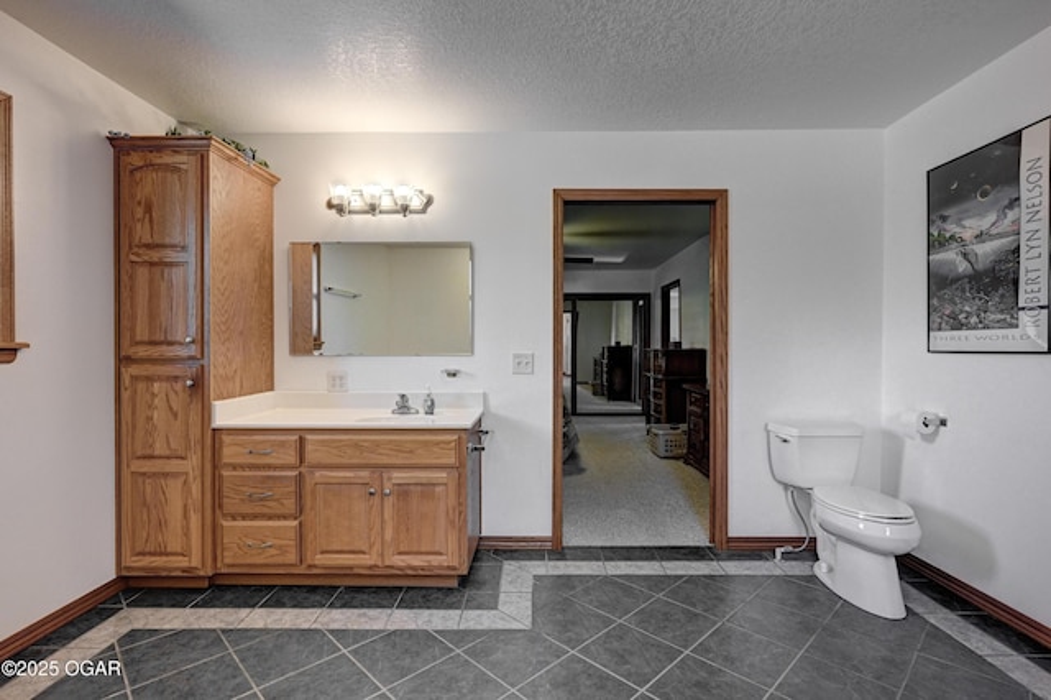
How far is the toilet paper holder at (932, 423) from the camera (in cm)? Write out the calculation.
Edge pixels: (917, 422), (948, 422)
True size ≈ 15.6 cm
Size in pixels = 948 - 917 = 31 px
Focal length ≈ 480 px
Depth = focal length × true size / size in pixels = 480 × 15.6 / 31 = 241.5 cm
